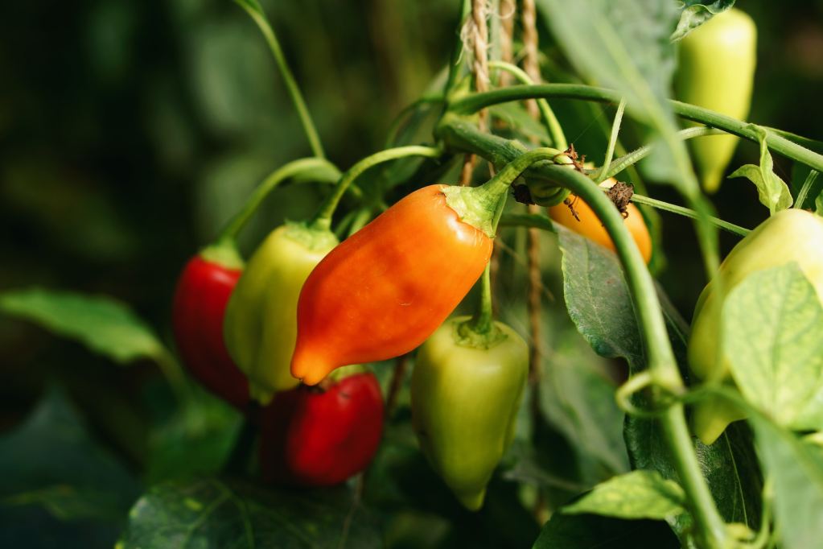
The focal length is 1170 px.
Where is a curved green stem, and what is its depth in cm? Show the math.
Location: (359, 170)
Opposite edges: (310, 224), (433, 146)
Size in pixels = sqrt((433 - 310)^2 + (224 - 146)^2) = 146 px
Real size: about 6.2 cm
Distance = focal length * real size / size in pixels = 1170 * 6.2 / 146 = 49.7 cm
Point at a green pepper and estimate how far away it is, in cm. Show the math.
Location: (467, 402)
Opposite edges: (459, 500), (467, 317)
Size in pixels = sqrt((467 - 459)^2 + (500 - 317)^2) = 183 px
Real size: about 7.6 cm
Distance = focal length * real size / size in pixels = 1170 * 7.6 / 183 = 48.6 cm
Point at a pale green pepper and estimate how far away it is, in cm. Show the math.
Location: (718, 82)
Opposite edges: (708, 191), (724, 11)
Size in pixels = sqrt((724 - 708)^2 + (191 - 11)^2) = 181 px
Real size: about 9.7 cm
Distance = focal length * real size / size in pixels = 1170 * 9.7 / 181 = 62.7 cm
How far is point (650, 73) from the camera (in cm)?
36.0
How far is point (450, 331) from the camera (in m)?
0.497
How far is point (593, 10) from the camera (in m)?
0.362
